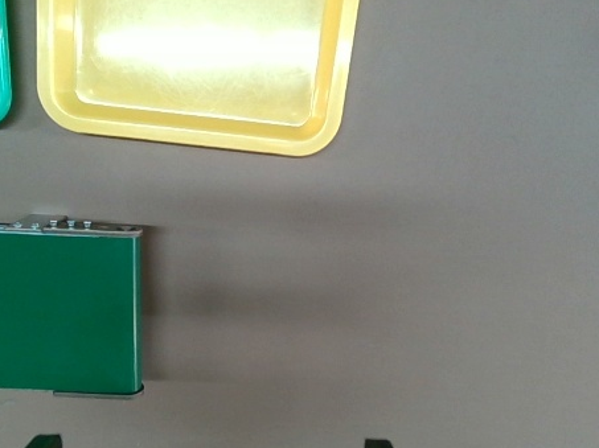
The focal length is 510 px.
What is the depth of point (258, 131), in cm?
46.8
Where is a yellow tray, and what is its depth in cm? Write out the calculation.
Location: (205, 45)
Endpoints: (39, 50), (349, 50)
Apparent size = 349 − 39 = 310 px
Real size ≈ 26.4 cm
Distance from the camera = focal length × real size ÷ apparent size = 510 × 26.4 ÷ 310 = 43.4 cm
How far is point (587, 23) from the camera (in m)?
0.456
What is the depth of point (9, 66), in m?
0.458
